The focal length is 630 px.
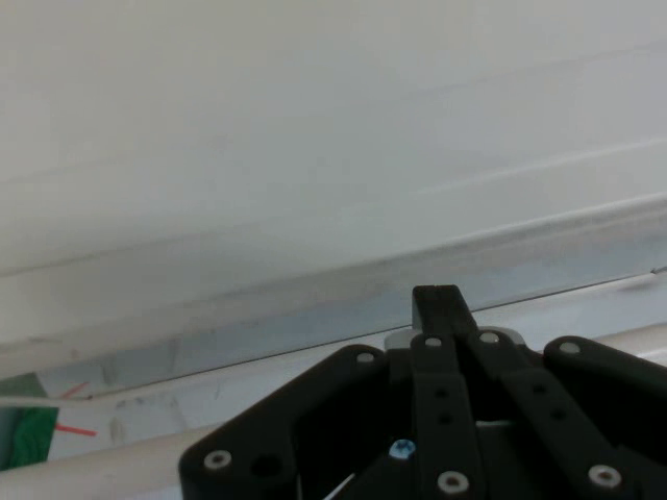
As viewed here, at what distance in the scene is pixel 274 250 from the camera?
215 millimetres

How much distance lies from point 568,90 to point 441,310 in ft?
0.330

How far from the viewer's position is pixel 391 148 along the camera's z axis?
21.7 cm

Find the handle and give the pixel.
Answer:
(94, 463)

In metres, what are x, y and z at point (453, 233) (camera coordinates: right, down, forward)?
(0.041, -0.005, 0.218)

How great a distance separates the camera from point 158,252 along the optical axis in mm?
212

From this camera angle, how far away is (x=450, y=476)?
9.8cm

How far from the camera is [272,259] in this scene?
0.215 metres

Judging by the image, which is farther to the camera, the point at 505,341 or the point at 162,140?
the point at 162,140

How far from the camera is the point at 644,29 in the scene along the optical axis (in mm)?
217

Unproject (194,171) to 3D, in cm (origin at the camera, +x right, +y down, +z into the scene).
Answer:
(-4.7, -2.6, 21.4)

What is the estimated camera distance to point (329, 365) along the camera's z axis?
0.456 ft

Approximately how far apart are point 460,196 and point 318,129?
5.4 centimetres

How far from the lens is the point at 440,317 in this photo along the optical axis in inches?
6.55

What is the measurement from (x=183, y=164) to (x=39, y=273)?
0.196 feet

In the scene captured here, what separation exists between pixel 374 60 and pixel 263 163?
5.2 cm

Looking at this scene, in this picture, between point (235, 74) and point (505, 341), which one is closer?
point (505, 341)
